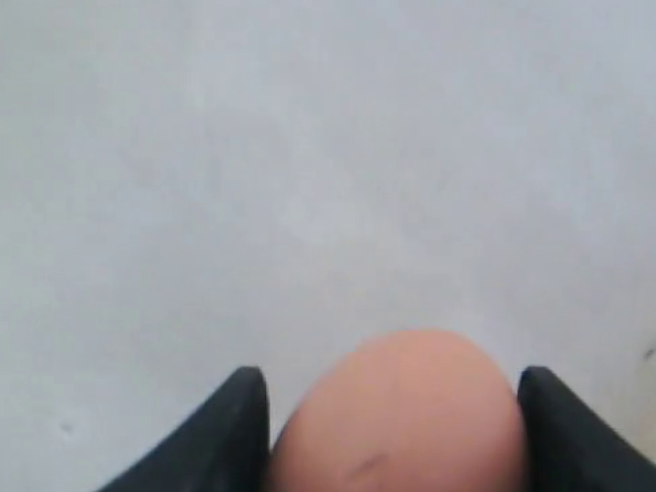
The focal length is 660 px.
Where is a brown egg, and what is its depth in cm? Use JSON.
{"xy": [395, 491], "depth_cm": 8.5}
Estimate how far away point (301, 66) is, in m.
0.15
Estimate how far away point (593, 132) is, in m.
0.17
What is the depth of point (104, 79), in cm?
14.2
